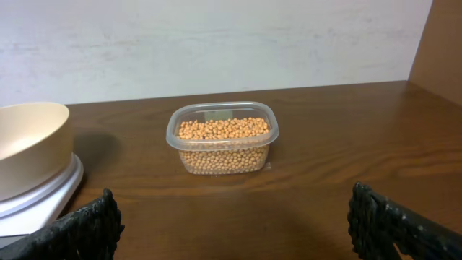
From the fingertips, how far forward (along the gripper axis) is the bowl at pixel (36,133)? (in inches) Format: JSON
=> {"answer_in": 9.8}
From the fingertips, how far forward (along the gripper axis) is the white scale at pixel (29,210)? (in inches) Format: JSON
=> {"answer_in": 5.6}
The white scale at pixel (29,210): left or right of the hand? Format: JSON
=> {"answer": "left"}
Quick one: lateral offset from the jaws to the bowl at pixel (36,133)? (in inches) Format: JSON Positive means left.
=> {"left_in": 11.8}
